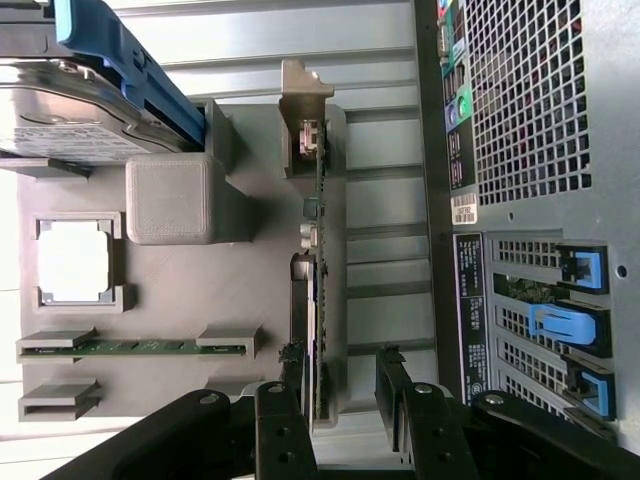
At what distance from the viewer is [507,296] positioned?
0.228 m

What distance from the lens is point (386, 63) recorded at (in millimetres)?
265

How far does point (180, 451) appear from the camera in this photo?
0.086 meters

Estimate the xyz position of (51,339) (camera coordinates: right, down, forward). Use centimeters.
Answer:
(-16.3, 5.8, 23.7)

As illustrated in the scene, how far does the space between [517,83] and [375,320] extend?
16.7 centimetres

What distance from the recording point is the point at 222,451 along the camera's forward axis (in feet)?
0.315

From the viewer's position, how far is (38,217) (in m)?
0.247

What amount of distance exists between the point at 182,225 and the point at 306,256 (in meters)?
0.083

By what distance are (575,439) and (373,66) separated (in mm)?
245

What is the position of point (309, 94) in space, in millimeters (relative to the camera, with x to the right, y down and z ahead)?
(-3, -55, 143)

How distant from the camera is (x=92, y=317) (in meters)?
0.259

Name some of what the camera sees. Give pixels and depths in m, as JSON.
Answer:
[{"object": "square processor", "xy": [73, 262], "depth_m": 0.245}, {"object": "memory stick", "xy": [130, 347], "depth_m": 0.246}, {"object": "gpu", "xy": [317, 270], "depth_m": 0.191}, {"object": "gray holder", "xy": [249, 300], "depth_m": 0.264}, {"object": "hard drive", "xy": [71, 115], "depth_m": 0.147}]

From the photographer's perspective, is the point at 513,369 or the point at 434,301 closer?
the point at 513,369

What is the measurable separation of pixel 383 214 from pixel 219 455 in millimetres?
200

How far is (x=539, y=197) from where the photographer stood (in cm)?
15.6

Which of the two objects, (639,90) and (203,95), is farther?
(203,95)

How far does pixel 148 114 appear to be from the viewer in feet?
0.520

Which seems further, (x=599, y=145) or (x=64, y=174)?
(x=64, y=174)
